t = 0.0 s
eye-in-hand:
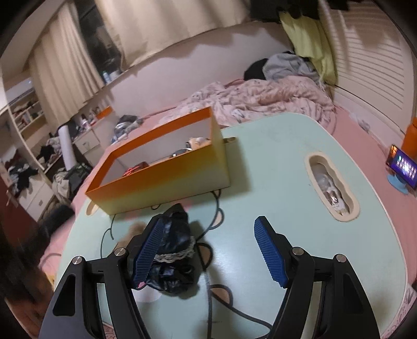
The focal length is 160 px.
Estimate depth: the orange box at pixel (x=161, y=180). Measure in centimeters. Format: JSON {"result_cm": 19.4}
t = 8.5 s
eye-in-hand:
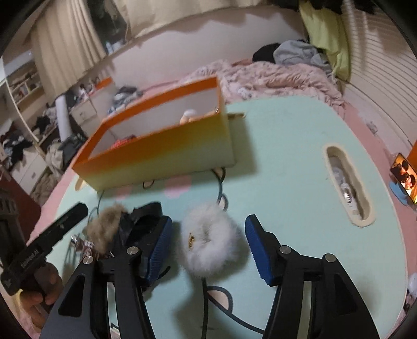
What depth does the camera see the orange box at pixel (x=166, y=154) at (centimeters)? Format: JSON {"result_cm": 15.9}
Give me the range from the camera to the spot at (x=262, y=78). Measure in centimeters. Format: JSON {"result_cm": 68.8}
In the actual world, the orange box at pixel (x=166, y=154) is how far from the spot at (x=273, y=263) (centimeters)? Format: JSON {"result_cm": 13.6}
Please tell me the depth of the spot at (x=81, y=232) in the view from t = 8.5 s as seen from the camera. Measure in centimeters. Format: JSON {"result_cm": 18.0}
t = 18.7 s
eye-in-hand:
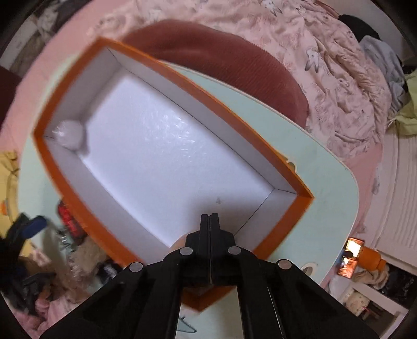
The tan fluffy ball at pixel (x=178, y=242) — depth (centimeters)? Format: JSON {"result_cm": 15.8}
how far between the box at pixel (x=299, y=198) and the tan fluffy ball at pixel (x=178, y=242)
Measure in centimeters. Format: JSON {"result_cm": 12.5}
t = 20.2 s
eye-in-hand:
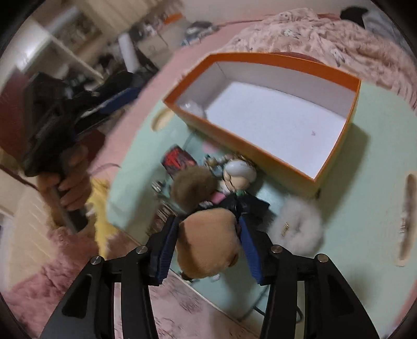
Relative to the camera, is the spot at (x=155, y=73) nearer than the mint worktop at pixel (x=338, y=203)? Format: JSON {"result": false}
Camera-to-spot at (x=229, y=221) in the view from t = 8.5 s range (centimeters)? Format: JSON {"result_cm": 11.5}
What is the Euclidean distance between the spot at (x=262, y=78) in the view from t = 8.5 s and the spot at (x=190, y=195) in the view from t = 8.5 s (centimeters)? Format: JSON {"result_cm": 80.0}
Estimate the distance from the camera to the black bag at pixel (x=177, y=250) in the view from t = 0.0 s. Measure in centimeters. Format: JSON {"result_cm": 13.4}
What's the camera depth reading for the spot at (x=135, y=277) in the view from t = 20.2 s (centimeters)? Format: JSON {"result_cm": 5.5}
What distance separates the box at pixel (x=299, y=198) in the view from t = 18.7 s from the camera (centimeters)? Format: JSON {"result_cm": 11.1}
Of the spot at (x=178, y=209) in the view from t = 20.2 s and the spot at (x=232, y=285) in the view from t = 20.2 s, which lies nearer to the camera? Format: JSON {"result": "spot at (x=232, y=285) in the view from t = 20.2 s"}
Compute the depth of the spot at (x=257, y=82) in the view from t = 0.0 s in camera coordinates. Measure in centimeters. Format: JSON {"result_cm": 93.6}
